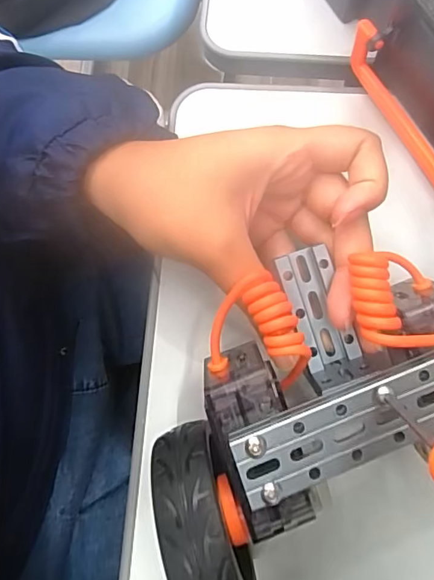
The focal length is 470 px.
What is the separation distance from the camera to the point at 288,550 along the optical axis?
24.4 centimetres

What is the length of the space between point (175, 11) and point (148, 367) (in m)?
0.53

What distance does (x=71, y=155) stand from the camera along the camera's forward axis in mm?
208

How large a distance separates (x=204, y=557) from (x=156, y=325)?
10.4 cm

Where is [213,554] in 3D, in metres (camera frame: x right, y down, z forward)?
(0.000, 0.078, 0.181)

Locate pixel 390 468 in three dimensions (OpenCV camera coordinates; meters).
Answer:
(0.082, 0.075, 0.244)

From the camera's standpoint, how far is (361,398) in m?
0.18

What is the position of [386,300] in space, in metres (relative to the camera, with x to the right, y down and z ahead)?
(0.067, 0.000, 0.187)

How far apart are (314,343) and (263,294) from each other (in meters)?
0.04

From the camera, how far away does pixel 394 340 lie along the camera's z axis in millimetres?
172

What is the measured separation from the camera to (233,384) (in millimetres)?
185

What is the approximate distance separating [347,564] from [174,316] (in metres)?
0.13

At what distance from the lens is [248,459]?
17.9 centimetres

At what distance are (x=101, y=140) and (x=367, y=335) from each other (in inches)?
5.58

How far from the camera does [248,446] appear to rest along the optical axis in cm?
17.9

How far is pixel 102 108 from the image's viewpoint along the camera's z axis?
0.729 feet

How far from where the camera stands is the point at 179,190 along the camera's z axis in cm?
19.1
